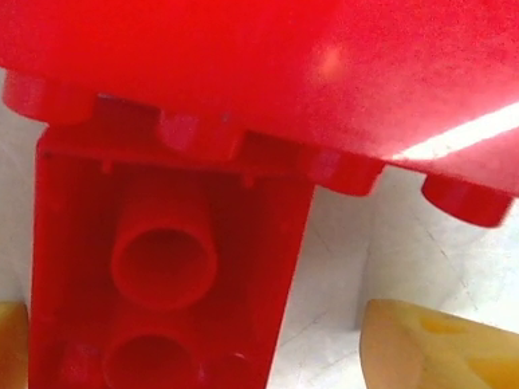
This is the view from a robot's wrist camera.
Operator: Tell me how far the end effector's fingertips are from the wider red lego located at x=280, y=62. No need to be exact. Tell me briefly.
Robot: The wider red lego located at x=280, y=62 sits 6 centimetres from the gripper's fingertips.
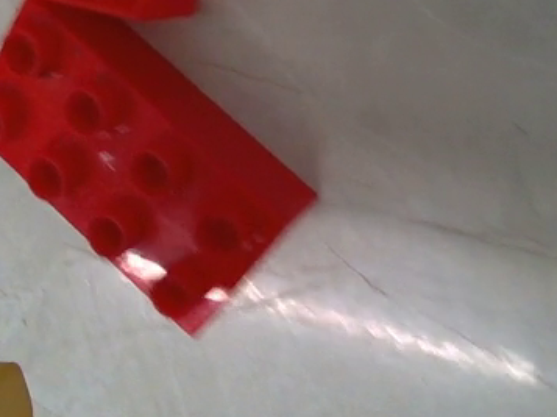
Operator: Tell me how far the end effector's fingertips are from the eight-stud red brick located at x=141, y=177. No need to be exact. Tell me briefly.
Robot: The eight-stud red brick located at x=141, y=177 sits 5 centimetres from the gripper's fingertips.
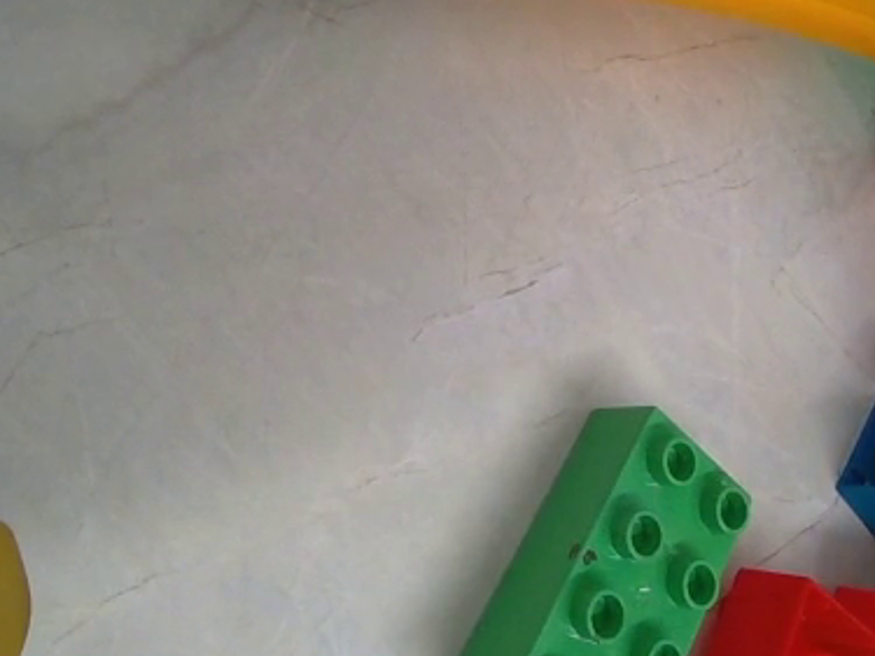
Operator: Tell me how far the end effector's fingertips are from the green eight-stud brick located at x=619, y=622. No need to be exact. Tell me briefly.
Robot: The green eight-stud brick located at x=619, y=622 sits 8 centimetres from the gripper's fingertips.
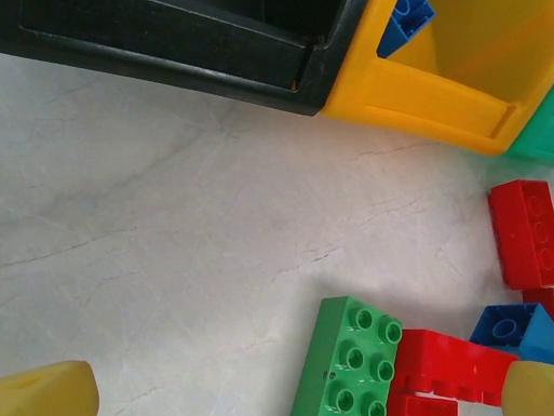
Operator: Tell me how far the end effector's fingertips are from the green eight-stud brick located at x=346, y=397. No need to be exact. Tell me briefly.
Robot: The green eight-stud brick located at x=346, y=397 sits 8 centimetres from the gripper's fingertips.
